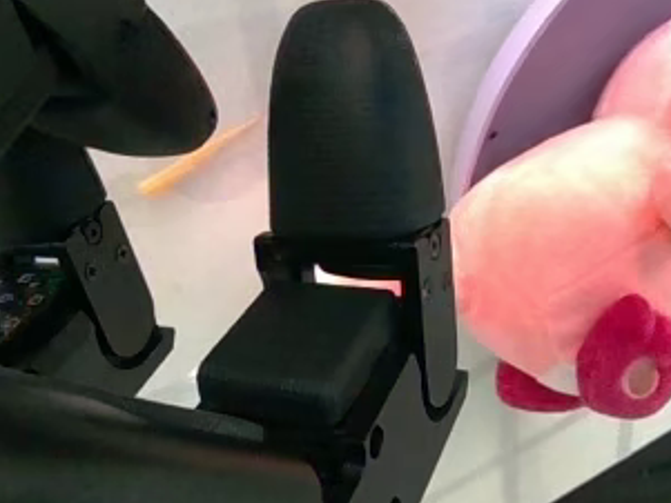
Prompt: Estimate how far from the lens the point at (645, 379) is. Give it in inches.
Response: I'd say 10.2 inches.

Prompt: Of the point at (607, 357) and the point at (480, 419), is the latter farther from the camera? (Y/N)
Response: Y

Prompt: Give me the depth of the point at (511, 130). Give it in inches.
Response: About 12.8 inches.

Prompt: Compute the depth of the point at (587, 38) in camera coordinates. Give it in inches.
Response: Around 12.5 inches.

Prompt: Distance of the point at (487, 132) from camera < 19 inches? (Y/N)
Response: Y

